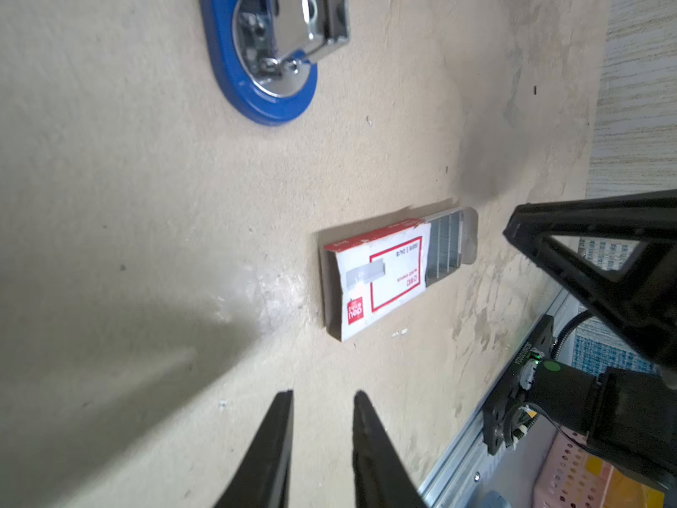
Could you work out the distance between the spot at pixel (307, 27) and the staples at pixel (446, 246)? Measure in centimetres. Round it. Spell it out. fourteen centimetres
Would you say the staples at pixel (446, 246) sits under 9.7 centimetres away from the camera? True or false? false
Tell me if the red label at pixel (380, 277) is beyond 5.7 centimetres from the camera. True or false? true
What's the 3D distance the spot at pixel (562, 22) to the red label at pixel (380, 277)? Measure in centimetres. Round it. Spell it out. thirty-three centimetres
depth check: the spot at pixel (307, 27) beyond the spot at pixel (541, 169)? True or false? false
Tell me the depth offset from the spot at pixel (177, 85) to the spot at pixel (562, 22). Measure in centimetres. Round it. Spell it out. twenty centimetres
